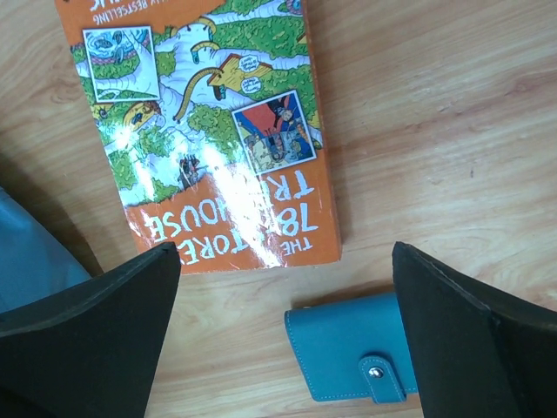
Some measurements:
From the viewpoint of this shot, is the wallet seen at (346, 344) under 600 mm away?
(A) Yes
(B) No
A
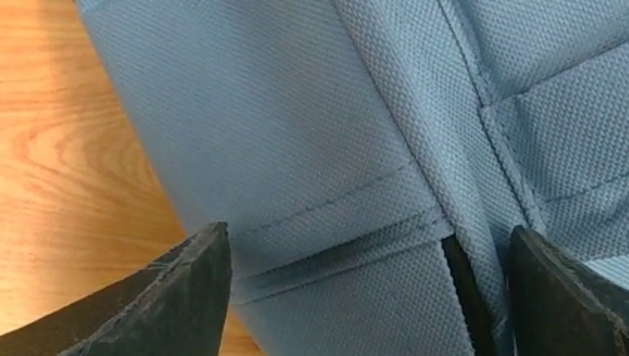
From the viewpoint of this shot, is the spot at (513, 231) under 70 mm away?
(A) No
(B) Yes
A
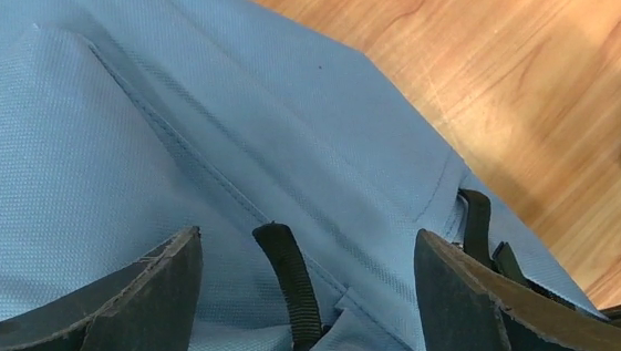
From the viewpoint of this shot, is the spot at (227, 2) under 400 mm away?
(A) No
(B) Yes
B
